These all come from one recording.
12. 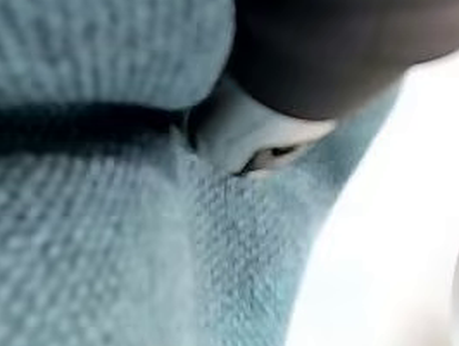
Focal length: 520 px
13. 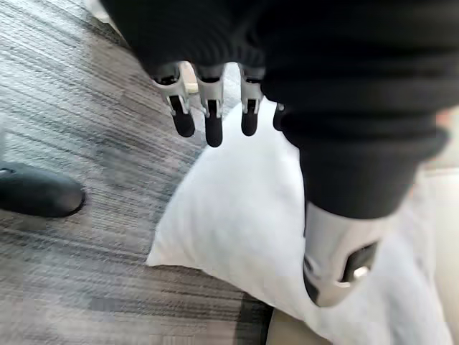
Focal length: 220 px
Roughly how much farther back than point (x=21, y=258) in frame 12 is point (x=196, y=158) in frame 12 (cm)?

3.4 centimeters

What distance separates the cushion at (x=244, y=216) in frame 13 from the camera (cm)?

25.6 centimeters

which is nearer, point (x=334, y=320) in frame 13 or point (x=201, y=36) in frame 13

point (x=201, y=36) in frame 13

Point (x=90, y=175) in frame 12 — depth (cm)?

7.8 centimeters

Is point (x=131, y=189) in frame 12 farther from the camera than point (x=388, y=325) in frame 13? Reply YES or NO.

NO

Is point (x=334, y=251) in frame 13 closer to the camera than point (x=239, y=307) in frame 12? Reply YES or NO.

YES

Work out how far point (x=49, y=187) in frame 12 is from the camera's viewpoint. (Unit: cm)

7.2 centimeters

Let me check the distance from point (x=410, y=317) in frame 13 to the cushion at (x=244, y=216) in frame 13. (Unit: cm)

16.3 centimeters

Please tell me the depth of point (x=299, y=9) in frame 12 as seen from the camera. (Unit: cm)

7.0 centimeters

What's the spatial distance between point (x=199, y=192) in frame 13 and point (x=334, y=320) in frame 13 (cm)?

21.8 centimeters

